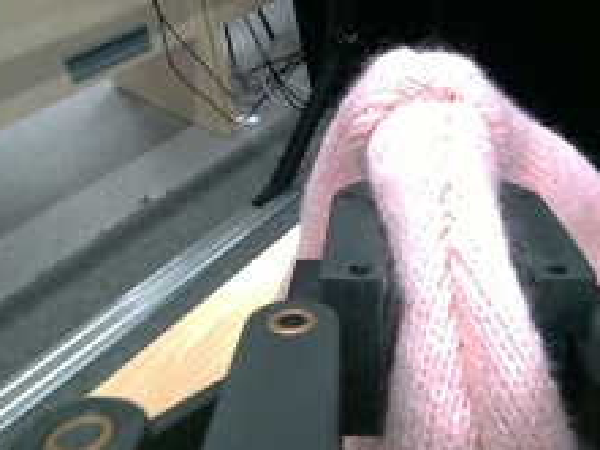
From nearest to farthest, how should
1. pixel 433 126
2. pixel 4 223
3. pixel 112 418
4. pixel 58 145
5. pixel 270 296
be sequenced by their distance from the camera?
1. pixel 112 418
2. pixel 433 126
3. pixel 270 296
4. pixel 4 223
5. pixel 58 145

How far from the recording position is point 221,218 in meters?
1.493

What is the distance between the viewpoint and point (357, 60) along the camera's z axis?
1.472 m

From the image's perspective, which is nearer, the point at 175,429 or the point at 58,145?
the point at 175,429

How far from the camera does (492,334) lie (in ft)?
0.248

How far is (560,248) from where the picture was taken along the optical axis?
8.3 centimetres

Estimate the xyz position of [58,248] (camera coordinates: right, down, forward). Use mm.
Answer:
(-562, 52, 1473)

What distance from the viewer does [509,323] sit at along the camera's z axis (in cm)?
7.6

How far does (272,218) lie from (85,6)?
24.65 inches

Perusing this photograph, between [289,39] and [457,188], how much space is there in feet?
7.313

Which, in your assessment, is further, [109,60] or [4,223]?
[4,223]

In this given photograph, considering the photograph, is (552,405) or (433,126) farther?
(433,126)

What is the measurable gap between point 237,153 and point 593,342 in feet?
5.409

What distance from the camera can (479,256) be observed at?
0.081 meters

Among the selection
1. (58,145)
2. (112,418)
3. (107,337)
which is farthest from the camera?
(58,145)

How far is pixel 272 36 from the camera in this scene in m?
2.240

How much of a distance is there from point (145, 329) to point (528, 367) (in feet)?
4.117

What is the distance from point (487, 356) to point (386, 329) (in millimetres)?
15

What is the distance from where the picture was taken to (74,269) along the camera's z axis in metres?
1.411

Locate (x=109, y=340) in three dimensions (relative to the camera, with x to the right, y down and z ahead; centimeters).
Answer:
(-37.5, 23.0, 125.0)

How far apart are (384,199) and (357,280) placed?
1.9 cm

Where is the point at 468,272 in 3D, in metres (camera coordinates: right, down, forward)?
(0.023, 0.007, 0.080)

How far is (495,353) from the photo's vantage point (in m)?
0.075
